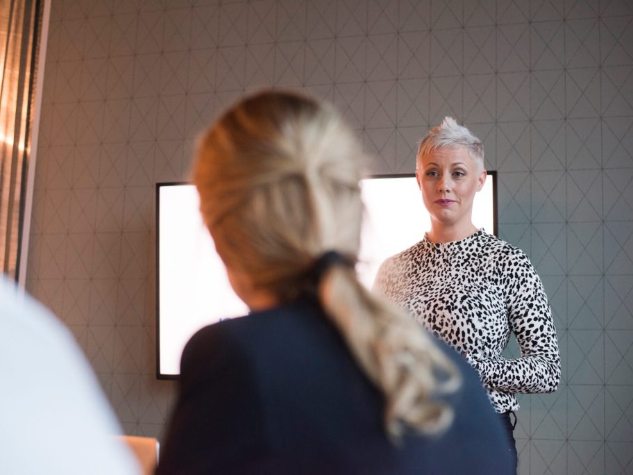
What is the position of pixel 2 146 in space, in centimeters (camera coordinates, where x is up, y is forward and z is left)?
(51, 390, 176)

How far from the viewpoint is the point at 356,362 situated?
776 millimetres

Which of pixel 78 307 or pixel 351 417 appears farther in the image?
pixel 78 307

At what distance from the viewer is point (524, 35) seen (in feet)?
11.5

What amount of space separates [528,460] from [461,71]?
1921mm

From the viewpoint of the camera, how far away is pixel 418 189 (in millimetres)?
3320

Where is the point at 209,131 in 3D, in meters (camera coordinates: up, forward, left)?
(0.14, 0.92, 0.14)

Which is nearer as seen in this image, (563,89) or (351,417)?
(351,417)

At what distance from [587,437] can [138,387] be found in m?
2.27

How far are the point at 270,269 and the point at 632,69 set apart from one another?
10.1 ft

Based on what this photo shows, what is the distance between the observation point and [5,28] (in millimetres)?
3931

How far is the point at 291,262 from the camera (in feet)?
2.77

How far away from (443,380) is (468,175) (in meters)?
1.52

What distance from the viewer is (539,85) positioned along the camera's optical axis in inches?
136

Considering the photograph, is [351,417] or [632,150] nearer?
[351,417]

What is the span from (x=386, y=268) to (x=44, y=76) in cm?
283

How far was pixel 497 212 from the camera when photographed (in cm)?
324

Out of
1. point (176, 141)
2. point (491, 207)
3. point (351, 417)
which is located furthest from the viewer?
point (176, 141)

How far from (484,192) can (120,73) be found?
2.19m

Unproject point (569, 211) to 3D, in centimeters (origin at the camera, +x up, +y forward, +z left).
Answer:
(12, 335, -121)

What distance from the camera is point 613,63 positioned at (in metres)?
3.39

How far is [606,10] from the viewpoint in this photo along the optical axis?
11.2 feet

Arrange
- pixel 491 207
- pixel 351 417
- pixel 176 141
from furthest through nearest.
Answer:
pixel 176 141 > pixel 491 207 > pixel 351 417
